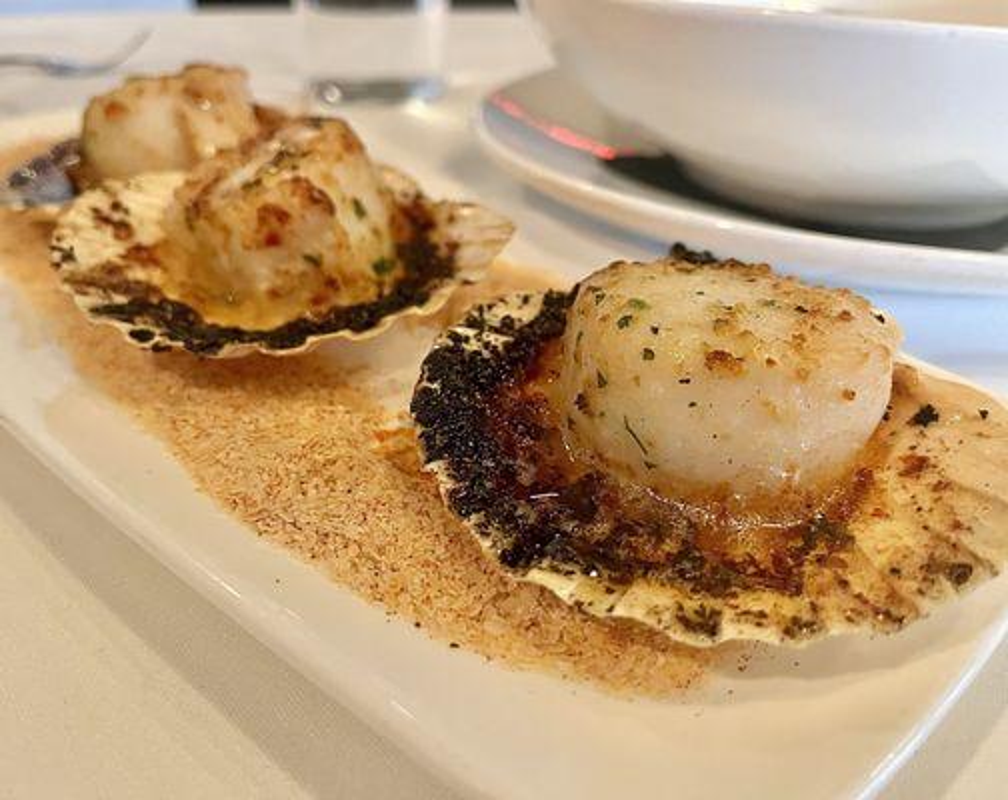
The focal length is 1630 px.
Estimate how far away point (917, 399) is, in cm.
30.0
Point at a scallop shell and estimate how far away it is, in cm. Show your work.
Position in the image: (171, 323)
Endpoints: (55, 267), (483, 271)
Span in pixels = √((483 − 55)² + (271 − 267)²) = 428 px
True span ≈ 9.3 cm
Distance from the camera = focal length × true span / span in pixels = 1630 × 9.3 / 428 = 35.4 cm
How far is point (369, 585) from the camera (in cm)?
27.5
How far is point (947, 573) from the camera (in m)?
0.266
